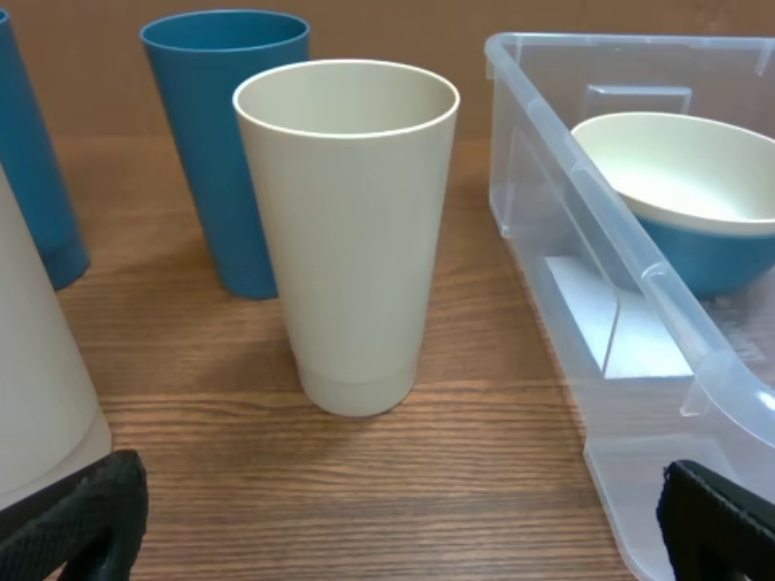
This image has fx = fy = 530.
Query: If the dark blue cup at (217, 65) rolls and bumps the light blue cup at (725, 194), does the light blue cup at (725, 194) get pushed right or left as the camera sees it?
Result: right
Query: Starting above the dark blue cup at (217, 65), does the gripper need to move right in the image to reach the light blue cup at (725, 194)?
Result: yes
Query: If the arm drove the camera straight at either of the dark blue cup at (217, 65) or the light blue cup at (725, 194) at the same speed, which would leave more time to stop before impact?
Result: the light blue cup
Query: Suppose the light blue cup at (725, 194) were placed in the dark blue cup at (217, 65)'s spot. Would it appear larger in the camera image than it does now?
Result: yes
